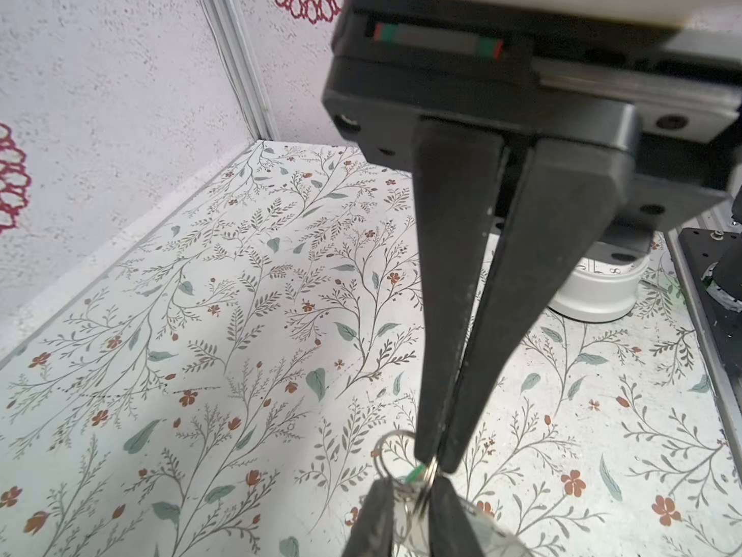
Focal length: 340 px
<question>Project the fingertip-to-floral table cover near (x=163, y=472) vector onto the approach axis: how long is it in inches?</question>
<answer>5.5 inches</answer>
<question>To center the gripper on the floral table cover, go left or right?</question>
<answer>Left</answer>
